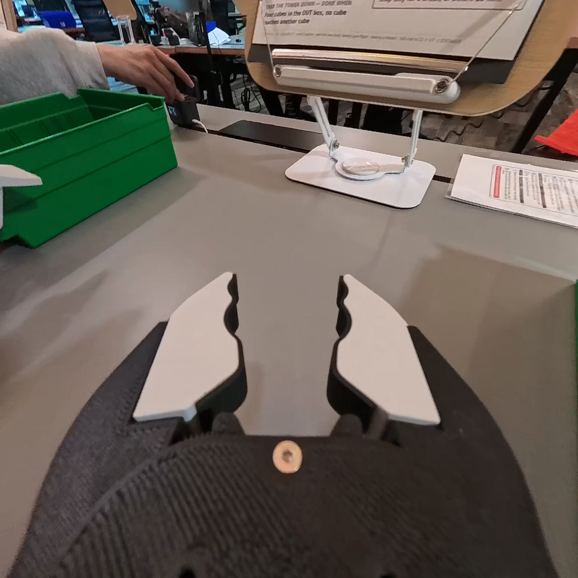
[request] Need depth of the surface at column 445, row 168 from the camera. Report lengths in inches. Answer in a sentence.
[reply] Relative to the camera, the surface at column 445, row 168 sits at a depth of 16.8 in.
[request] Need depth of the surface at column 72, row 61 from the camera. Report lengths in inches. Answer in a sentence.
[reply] Relative to the camera, the surface at column 72, row 61 sits at a depth of 17.1 in.
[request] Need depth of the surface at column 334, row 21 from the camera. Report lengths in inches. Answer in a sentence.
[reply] Relative to the camera, the surface at column 334, row 21 sits at a depth of 10.2 in.
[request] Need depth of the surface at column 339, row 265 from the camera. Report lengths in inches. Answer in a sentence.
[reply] Relative to the camera, the surface at column 339, row 265 sits at a depth of 11.0 in.
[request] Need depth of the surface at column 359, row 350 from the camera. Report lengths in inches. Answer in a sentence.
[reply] Relative to the camera, the surface at column 359, row 350 sits at a depth of 3.2 in.
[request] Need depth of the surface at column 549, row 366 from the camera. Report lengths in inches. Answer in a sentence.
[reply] Relative to the camera, the surface at column 549, row 366 sits at a depth of 7.8 in.
